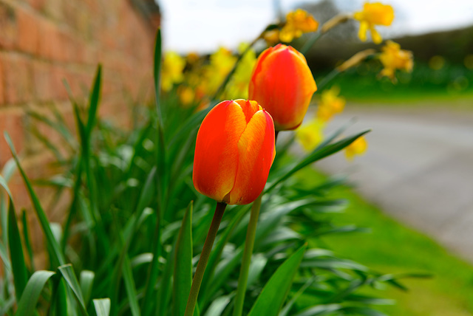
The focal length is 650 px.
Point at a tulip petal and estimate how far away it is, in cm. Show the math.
Position in the image: (218, 150)
Endpoints: (209, 196), (228, 101)
Apparent span = √((228 − 209)² + (196 − 101)²) = 97 px
True span ≈ 5.5 cm
Distance from the camera = focal length × true span ÷ apparent span = 650 × 5.5 ÷ 97 = 36.9 cm
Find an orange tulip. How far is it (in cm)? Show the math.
Position in the image: (233, 152)
Endpoints: (222, 201), (245, 100)
Apparent span = √((245 − 222)² + (201 − 100)²) = 104 px
True span ≈ 5.8 cm
Distance from the camera = focal length × true span ÷ apparent span = 650 × 5.8 ÷ 104 = 36.2 cm
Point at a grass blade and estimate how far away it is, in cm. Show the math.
Position in the image: (38, 210)
Endpoints: (6, 132), (60, 263)
Apparent span = √((60 − 6)² + (263 − 132)²) = 142 px
True span ≈ 10.4 cm
Distance from the camera = focal length × true span ÷ apparent span = 650 × 10.4 ÷ 142 = 47.6 cm
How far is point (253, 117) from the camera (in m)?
0.366
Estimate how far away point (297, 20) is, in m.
0.577
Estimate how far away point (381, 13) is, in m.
0.587
